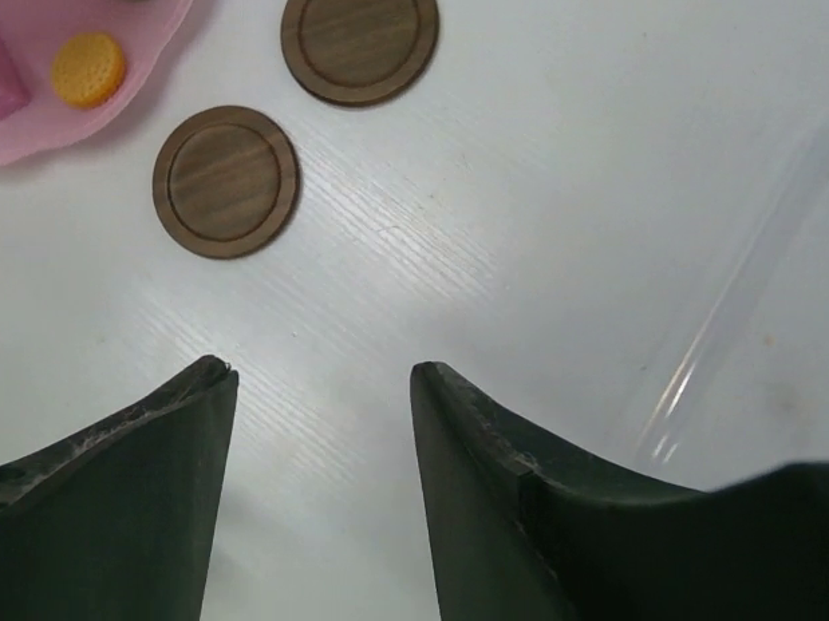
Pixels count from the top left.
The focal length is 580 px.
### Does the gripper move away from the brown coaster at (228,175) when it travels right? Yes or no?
Yes

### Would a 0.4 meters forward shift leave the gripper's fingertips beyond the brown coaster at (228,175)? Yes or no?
Yes

